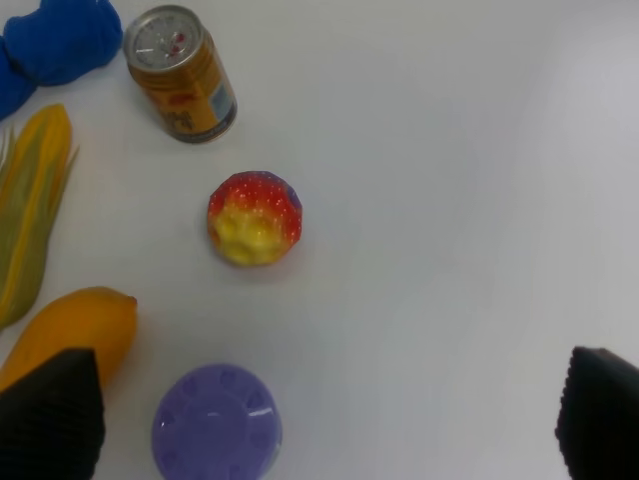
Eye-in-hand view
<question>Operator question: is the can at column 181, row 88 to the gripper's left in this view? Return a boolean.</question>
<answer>true</answer>
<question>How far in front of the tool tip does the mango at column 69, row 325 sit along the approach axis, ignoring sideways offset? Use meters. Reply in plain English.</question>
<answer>The mango at column 69, row 325 lies ahead of the gripper tips, along the gripper axis, by 0.225 m.</answer>
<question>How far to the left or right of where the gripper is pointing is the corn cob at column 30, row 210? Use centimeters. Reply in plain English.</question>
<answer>Measured sideways from the fingers, the position of the corn cob at column 30, row 210 is 20.7 cm to the left.</answer>
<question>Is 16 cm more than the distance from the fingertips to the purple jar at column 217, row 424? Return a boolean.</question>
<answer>false</answer>
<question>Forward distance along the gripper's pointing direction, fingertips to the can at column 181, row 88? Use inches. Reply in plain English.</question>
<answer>The forward distance from the fingertips along the approach axis to the can at column 181, row 88 is 12.9 in.</answer>
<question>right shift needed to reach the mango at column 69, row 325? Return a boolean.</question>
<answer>false</answer>
